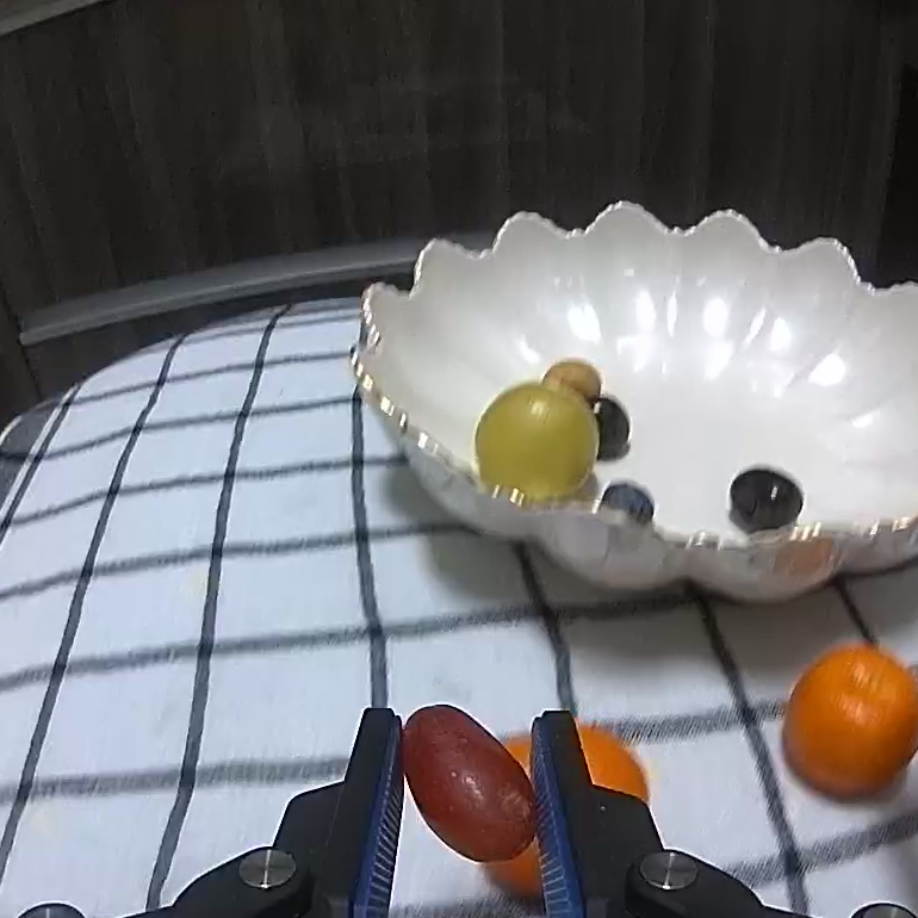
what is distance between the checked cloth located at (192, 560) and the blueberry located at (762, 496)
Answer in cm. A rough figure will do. 23 centimetres
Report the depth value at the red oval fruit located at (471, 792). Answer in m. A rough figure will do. 0.11 metres
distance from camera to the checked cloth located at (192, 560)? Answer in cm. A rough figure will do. 29 centimetres
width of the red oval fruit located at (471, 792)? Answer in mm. 17 millimetres
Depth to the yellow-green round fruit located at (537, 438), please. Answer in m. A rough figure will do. 0.27 metres
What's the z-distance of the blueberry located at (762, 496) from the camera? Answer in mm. 262 millimetres
